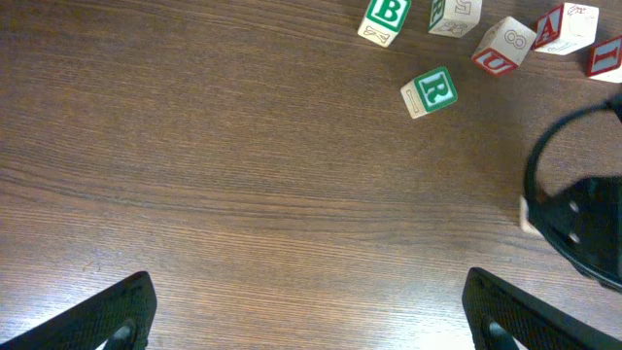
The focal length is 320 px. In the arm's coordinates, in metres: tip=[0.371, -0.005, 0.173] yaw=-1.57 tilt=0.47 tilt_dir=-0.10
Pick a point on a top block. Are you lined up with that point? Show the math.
Top block: pixel (567, 25)
Going straight down, the gripper lands at: (299, 216)
Offset right in the image ≈ 0.219 m
Offset up in the image ≈ 0.162 m
Image right, in the arm's axes = (cos(yaw), sin(yaw)) = (cos(-1.57), sin(-1.57)) = (0.001, -1.000)
Image up, in the arm's axes = (-sin(yaw), cos(yaw)) = (1.000, 0.001)
Move = offset right * image right + offset up * image up = 0.219 * (0.001, -1.000) + 0.162 * (1.000, 0.001) = (0.162, -0.219) m
New position = tip + move = (0.371, -0.005) + (0.162, -0.219) = (0.533, -0.224) m
Length of the move = sqrt(0.162^2 + (-0.219)^2) = 0.272 m
Lined up (within 0.02 m)? 0.272 >= 0.02, so no
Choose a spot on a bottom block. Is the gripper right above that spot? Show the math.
Bottom block: pixel (429, 92)
Going straight down, the gripper lands at: (299, 216)
Offset right in the image ≈ 0.102 m
Offset up in the image ≈ 0.103 m
Image right, in the arm's axes = (cos(yaw), sin(yaw)) = (cos(-1.57), sin(-1.57)) = (0.001, -1.000)
Image up, in the arm's axes = (-sin(yaw), cos(yaw)) = (1.000, 0.001)
Move = offset right * image right + offset up * image up = 0.102 * (0.001, -1.000) + 0.103 * (1.000, 0.001) = (0.103, -0.102) m
New position = tip + move = (0.371, -0.005) + (0.103, -0.102) = (0.474, -0.107) m
Length of the move = sqrt(0.103^2 + (-0.102)^2) = 0.145 m
Lined up (within 0.02 m)? 0.145 >= 0.02, so no
